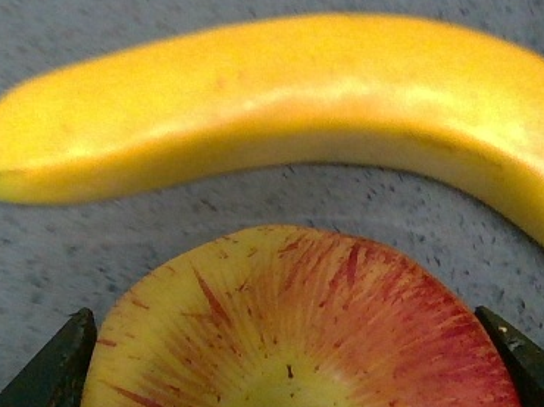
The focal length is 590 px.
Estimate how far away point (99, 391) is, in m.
0.075
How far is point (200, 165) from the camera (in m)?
0.162
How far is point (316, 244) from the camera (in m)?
0.080
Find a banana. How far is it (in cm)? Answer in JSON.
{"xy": [447, 103], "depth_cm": 14.3}
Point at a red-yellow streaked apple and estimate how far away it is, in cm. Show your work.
Location: (290, 385)
Edges: (86, 382), (510, 382)
Apparent size = 510 - 86 = 424 px
Real size ≈ 5.5 cm
Distance = focal length × real size / apparent size = 590 × 5.5 / 424 = 7.7 cm
